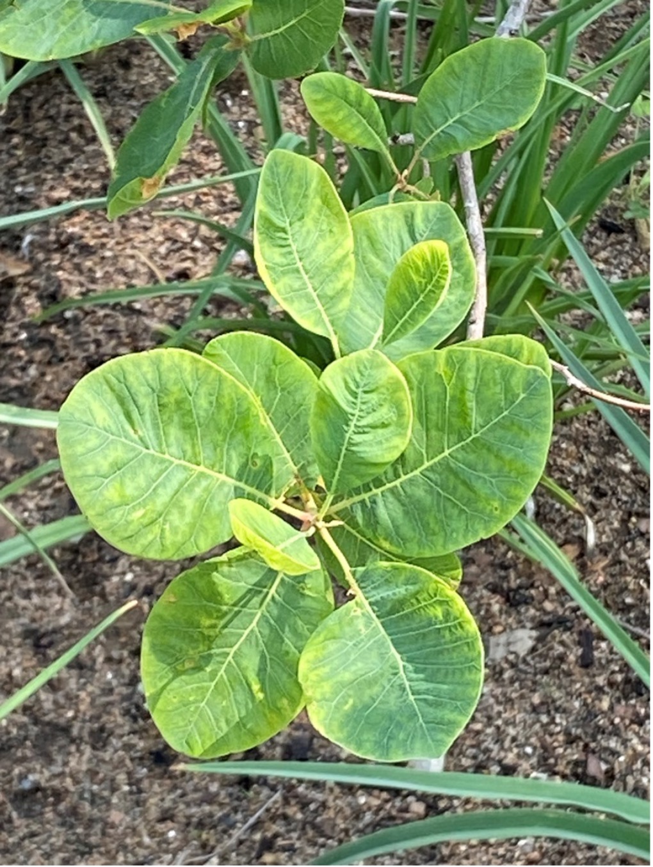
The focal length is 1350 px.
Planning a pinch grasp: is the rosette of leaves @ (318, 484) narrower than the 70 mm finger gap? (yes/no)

No

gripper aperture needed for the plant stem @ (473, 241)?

5 mm

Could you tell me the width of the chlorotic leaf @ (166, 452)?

61 mm

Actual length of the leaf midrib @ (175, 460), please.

67 mm

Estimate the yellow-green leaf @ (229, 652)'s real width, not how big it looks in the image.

54 mm

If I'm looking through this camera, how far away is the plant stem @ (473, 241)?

514 mm

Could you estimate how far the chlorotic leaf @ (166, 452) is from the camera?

396 mm

